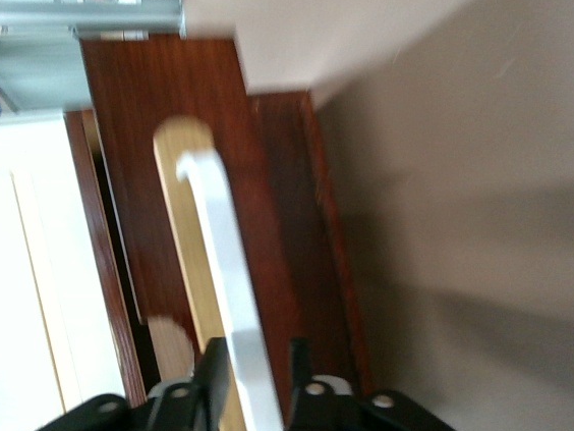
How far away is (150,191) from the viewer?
160mm

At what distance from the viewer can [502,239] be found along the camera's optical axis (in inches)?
8.34

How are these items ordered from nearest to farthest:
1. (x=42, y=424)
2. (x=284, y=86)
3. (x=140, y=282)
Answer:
(x=140, y=282) < (x=42, y=424) < (x=284, y=86)

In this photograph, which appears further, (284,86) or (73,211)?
(284,86)

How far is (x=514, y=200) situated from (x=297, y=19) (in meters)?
0.252

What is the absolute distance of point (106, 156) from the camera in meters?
0.157

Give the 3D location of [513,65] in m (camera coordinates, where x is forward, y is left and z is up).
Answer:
(0.186, -0.107, 0.071)

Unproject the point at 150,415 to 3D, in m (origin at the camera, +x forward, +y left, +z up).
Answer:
(0.109, 0.038, -0.056)

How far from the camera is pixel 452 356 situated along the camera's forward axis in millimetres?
267

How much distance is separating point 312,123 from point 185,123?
21.3cm

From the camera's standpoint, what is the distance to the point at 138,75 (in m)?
0.166

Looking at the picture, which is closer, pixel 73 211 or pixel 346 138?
pixel 73 211

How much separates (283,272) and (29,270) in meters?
0.207

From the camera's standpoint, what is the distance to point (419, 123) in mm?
248

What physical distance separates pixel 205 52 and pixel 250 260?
0.308ft

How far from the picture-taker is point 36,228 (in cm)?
28.3

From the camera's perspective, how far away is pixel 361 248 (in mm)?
341

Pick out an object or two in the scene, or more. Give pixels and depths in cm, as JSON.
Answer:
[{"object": "white handle", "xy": [221, 249], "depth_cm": 14.0}]
